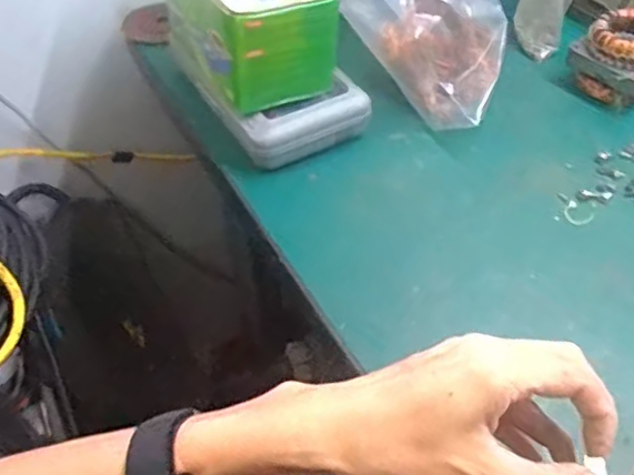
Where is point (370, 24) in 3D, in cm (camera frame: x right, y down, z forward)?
(5.3, -20.7, 62.9)

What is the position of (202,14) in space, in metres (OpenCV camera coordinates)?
(-0.104, -0.206, 0.607)

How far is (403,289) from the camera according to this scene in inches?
20.41

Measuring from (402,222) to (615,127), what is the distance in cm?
26.3

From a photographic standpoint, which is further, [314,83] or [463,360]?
[314,83]

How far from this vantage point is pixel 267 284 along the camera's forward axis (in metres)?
1.162

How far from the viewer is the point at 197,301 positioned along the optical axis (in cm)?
114.4

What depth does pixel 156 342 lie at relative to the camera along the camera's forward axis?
114.0 cm

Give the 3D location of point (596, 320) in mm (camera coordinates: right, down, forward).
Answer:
(214, 63, 491)

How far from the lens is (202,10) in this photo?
60.5 cm

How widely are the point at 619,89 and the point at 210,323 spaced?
2.537 feet

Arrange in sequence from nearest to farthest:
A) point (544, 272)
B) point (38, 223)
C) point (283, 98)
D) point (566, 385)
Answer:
point (566, 385) < point (544, 272) < point (283, 98) < point (38, 223)

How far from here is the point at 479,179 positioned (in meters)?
0.599

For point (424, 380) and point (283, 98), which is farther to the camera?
point (283, 98)

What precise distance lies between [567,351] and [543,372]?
0.101 feet

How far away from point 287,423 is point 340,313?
18.2 cm

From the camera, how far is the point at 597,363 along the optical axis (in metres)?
0.467

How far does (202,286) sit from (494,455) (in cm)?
87.8

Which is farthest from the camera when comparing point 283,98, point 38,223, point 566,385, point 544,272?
point 38,223

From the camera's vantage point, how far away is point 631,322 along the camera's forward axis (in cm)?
48.7

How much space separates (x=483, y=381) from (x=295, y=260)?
25.7 centimetres

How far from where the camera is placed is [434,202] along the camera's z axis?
58.1 centimetres

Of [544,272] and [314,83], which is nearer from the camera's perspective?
[544,272]
